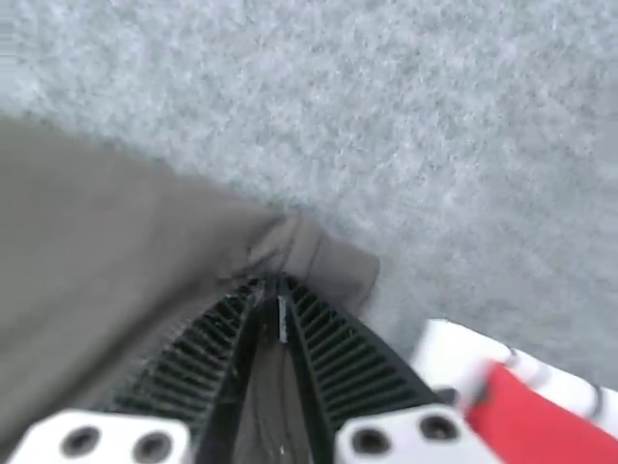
Prompt: camera to the olive shirt at 97,242 distance pls
I need it in cm.
Response: around 12.1 centimeters

Prompt: Is pixel 113,179 at less than 17 centimeters from the camera? Return a boolean.
Response: true

Prompt: What's the camera's distance to pixel 113,175? I need it in cm.
Response: around 12.1 centimeters

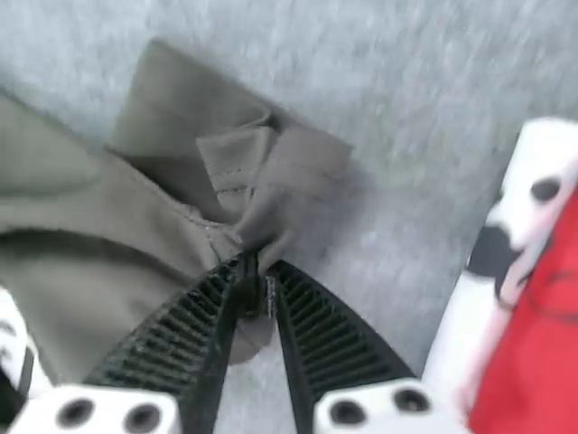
Prompt: camera to pixel 369,153 distance pls
I need it in cm.
Response: around 15.0 centimeters

Prompt: Is pixel 513,121 at less than 7 centimeters from the camera? Return a boolean.
Response: false

Prompt: What's the camera's distance to the red shirt at 533,362? I need it in cm.
Response: around 13.5 centimeters

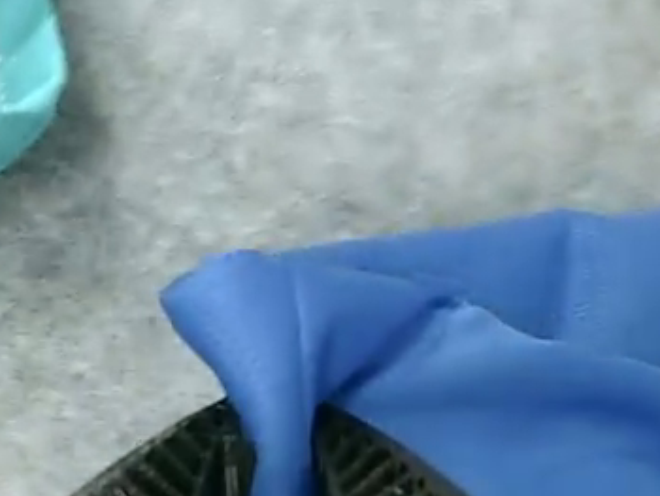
Prompt: camera to pixel 436,215 distance pls
I need it in cm.
Response: around 18.7 centimeters

Prompt: Is pixel 611,27 at less than 40 centimeters from the camera? Return a boolean.
Response: true

Prompt: What's the camera's distance to pixel 493,38? I need it in cm.
Response: around 18.9 centimeters

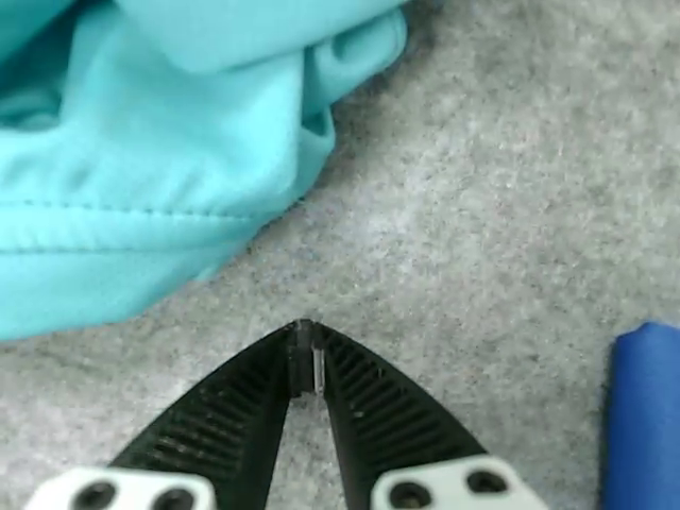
Prompt: camera to pixel 209,347 distance pls
I need it in cm.
Response: around 12.1 centimeters

Prompt: Is pixel 83,459 at less than 20 centimeters from the camera? Return a boolean.
Response: true

Prompt: What's the camera's distance to the crumpled teal shirt at 138,159? I need it in cm.
Response: around 7.8 centimeters

